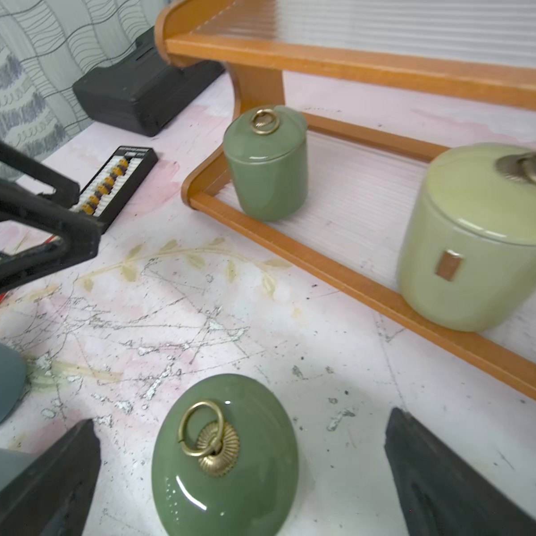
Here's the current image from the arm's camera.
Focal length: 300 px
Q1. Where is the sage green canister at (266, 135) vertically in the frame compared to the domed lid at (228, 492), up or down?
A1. Up

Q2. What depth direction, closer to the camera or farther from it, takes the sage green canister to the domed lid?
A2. Closer

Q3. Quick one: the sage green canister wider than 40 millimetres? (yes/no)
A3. Yes

